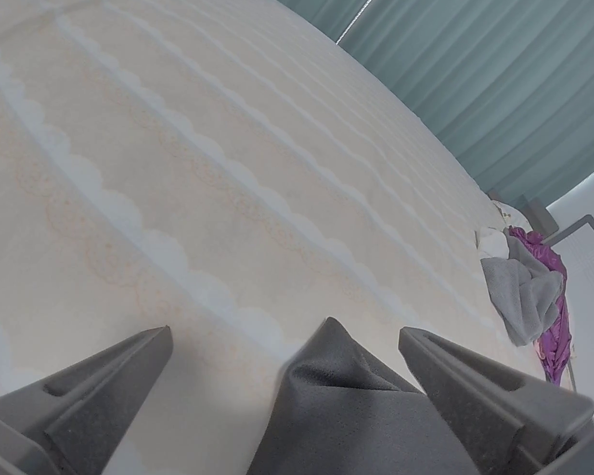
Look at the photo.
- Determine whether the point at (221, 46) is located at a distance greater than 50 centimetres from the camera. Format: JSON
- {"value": false}
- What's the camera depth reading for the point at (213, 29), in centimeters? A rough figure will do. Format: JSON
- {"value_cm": 26}
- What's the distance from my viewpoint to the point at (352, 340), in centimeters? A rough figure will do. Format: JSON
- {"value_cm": 13}
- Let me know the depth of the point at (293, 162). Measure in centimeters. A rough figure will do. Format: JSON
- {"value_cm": 20}
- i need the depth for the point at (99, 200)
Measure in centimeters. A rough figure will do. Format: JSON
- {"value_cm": 10}
